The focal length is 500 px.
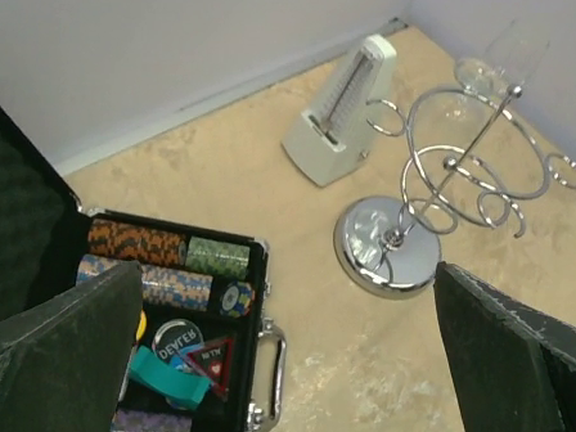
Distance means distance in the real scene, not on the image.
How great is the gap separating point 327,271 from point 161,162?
0.26m

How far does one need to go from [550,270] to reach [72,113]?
68.3 centimetres

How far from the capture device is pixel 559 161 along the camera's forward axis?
855 mm

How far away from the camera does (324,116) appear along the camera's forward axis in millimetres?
654

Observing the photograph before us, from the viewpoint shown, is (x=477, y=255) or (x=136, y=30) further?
(x=477, y=255)

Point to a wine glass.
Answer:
(496, 66)

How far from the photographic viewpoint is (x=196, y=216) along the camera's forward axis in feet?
2.07

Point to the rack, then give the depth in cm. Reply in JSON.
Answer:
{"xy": [390, 252], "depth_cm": 64.3}

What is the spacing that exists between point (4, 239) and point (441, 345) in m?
0.49

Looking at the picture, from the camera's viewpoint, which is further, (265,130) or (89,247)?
(265,130)

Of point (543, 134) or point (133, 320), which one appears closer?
point (133, 320)

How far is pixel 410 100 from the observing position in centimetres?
84.1

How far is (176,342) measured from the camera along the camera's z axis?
1.715ft

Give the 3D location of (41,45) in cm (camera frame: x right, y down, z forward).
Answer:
(-24.9, -17.3, 50.9)

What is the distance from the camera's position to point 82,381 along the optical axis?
0.365ft

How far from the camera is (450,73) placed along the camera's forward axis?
2.984 ft

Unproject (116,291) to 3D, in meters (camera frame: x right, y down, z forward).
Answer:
(-0.043, 0.019, 0.129)

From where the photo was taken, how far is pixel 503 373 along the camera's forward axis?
0.10 metres

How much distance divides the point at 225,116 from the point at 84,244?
28.7cm
